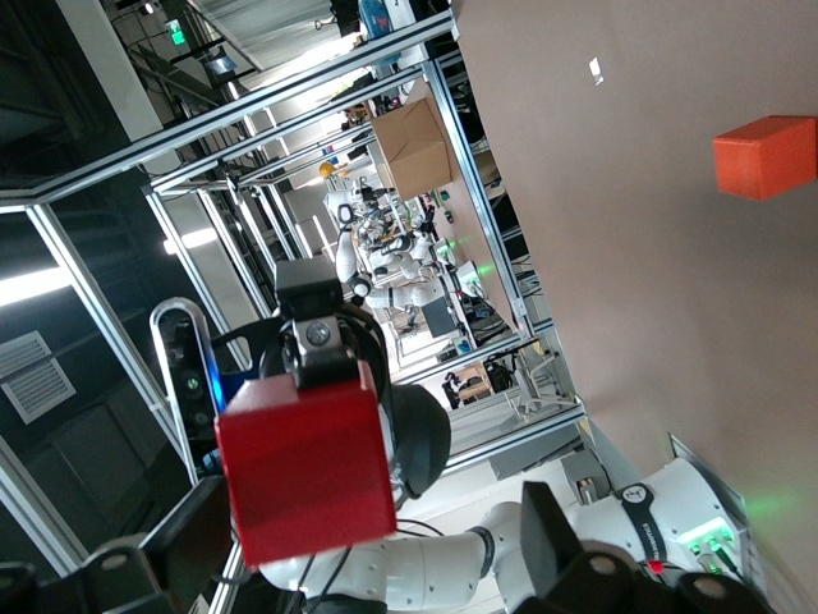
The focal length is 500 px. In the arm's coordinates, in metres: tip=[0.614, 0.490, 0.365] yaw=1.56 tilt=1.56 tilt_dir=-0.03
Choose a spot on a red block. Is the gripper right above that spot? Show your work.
Red block: at (307, 466)
Going straight down, the gripper lands: right of the picture
Offset right in the picture ~ -0.022 m
Offset up in the picture ~ 0.018 m
Picture right, in the arm's axes = (cos(yaw), sin(yaw)) = (cos(1.56), sin(1.56)) = (0.011, 1.000)
Picture up, in the arm's axes = (-sin(yaw), cos(yaw)) = (-1.000, 0.011)
Move = offset right * picture right + offset up * picture up = -0.022 * (0.011, 1.000) + 0.018 * (-1.000, 0.011) = (-0.018, -0.022) m
New position = tip + move = (0.614, 0.490) + (-0.018, -0.022) = (0.596, 0.468) m
Distance to move = sqrt((-0.018)**2 + (-0.022)**2) = 0.028 m
Lined up (within 0.02 m)? 0.028 >= 0.02, so no
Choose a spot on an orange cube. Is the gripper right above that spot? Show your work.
Orange cube: at (766, 156)
Going straight down, the gripper lands: right of the picture
Offset right in the picture ~ -0.035 m
Offset up in the picture ~ -0.224 m
Picture right, in the arm's axes = (cos(yaw), sin(yaw)) = (cos(1.56), sin(1.56)) = (0.011, 1.000)
Picture up, in the arm's axes = (-sin(yaw), cos(yaw)) = (-1.000, 0.011)
Move = offset right * picture right + offset up * picture up = -0.035 * (0.011, 1.000) + (-0.224) * (-1.000, 0.011) = (0.224, -0.037) m
New position = tip + move = (0.614, 0.490) + (0.224, -0.037) = (0.838, 0.453) m
Distance to move = sqrt(0.224**2 + (-0.037)**2) = 0.227 m
Lined up (within 0.02 m)? 0.227 >= 0.02, so no
